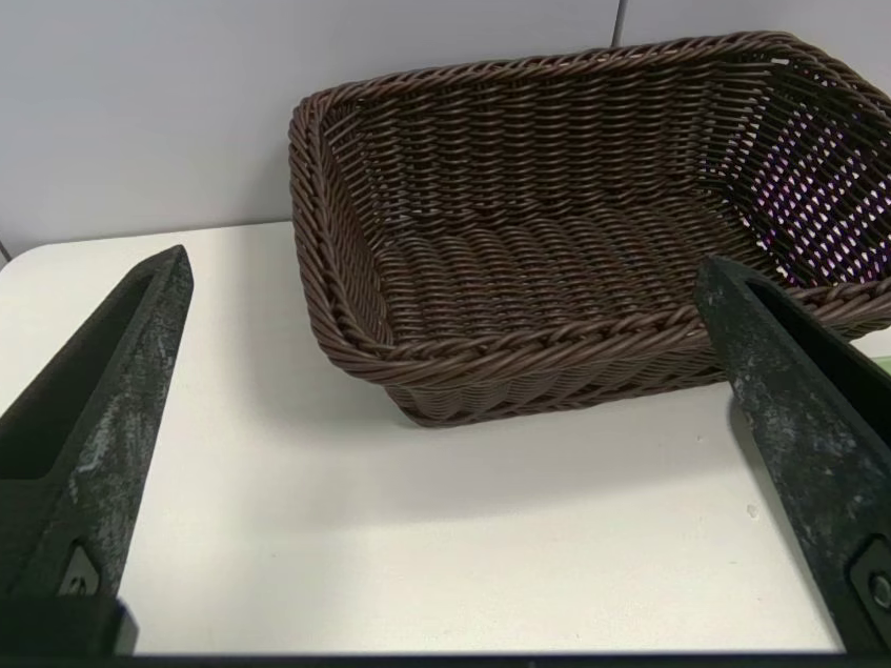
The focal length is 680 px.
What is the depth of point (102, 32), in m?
0.358
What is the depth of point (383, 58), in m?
0.381
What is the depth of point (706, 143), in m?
0.415
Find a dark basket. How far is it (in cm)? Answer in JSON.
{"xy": [610, 226], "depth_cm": 41.7}
